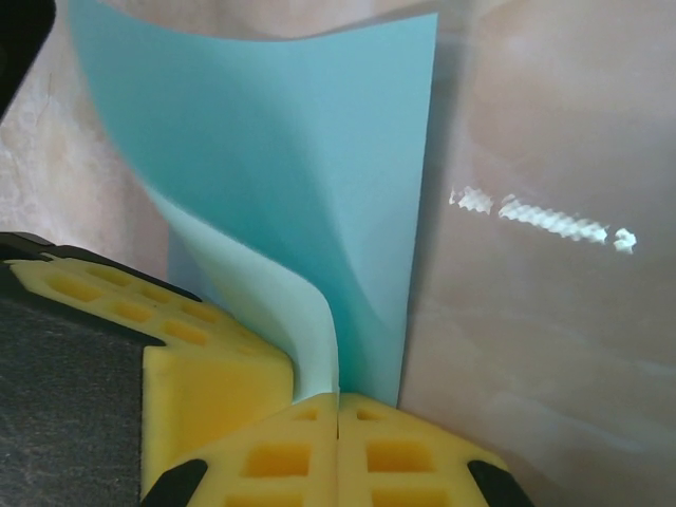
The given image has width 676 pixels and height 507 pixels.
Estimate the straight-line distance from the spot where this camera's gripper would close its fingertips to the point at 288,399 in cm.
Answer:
1.3

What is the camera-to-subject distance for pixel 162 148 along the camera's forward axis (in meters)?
0.12

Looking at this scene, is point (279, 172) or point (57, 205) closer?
point (279, 172)

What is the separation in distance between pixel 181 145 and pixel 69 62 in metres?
0.11

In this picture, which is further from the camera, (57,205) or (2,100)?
(57,205)

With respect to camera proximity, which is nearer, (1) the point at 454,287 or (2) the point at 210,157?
(1) the point at 454,287

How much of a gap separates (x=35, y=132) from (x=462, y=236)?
0.779 ft

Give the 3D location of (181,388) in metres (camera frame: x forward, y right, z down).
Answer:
(0.079, -0.030, 0.025)

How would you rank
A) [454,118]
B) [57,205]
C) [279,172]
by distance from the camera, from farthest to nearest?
[57,205] → [279,172] → [454,118]

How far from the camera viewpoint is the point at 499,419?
72 mm

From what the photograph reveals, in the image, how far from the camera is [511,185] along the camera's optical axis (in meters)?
0.07

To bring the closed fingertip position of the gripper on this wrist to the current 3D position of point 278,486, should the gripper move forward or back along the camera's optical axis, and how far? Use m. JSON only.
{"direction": "back", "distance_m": 0.036}

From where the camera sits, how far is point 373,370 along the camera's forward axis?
3.43 inches

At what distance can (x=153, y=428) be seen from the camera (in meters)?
0.08

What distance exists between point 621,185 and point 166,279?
0.428 feet

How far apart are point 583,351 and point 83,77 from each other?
19.9cm

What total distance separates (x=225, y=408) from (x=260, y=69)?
74mm

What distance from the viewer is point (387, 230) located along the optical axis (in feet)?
0.27

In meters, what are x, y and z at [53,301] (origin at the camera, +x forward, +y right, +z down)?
(0.078, -0.054, 0.008)

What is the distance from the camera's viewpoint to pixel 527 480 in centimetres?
7.0

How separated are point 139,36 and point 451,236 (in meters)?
0.11

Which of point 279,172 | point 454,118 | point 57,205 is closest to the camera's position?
point 454,118

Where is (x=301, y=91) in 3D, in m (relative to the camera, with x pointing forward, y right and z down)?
(0.088, -0.008, -0.035)

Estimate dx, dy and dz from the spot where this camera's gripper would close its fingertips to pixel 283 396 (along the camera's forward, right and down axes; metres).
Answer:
(0.002, -0.013, -0.003)

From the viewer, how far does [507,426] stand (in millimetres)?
71

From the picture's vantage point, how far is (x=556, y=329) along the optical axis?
2.54 inches

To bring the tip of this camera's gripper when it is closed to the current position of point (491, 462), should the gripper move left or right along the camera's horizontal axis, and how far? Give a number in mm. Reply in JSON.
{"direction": "right", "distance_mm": 23}
